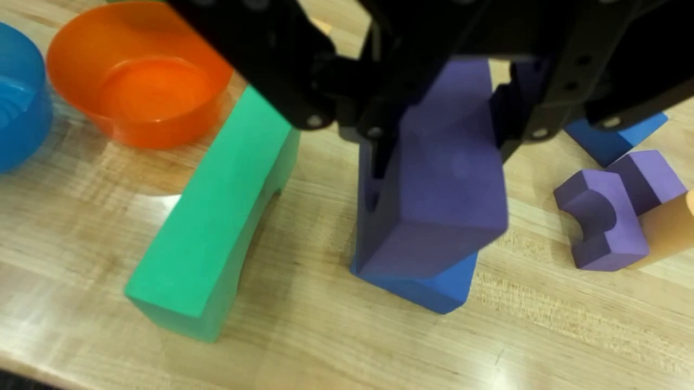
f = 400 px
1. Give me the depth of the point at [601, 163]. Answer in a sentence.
Measured from the camera, the point at [601, 163] is 40.3cm away.
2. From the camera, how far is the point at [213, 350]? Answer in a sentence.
The point at [213, 350] lies at roughly 25.8cm from the camera.
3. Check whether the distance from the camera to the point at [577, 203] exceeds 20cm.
yep
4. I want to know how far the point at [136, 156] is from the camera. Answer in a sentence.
Along the camera's viewing axis, the point at [136, 156] is 32.0cm out.
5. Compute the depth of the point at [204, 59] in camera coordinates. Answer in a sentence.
Measured from the camera, the point at [204, 59] is 36.2cm away.
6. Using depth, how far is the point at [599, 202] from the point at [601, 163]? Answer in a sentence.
The straight-line distance between the point at [599, 202] and the point at [601, 163] is 8.3cm.
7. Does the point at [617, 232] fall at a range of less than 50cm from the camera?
yep
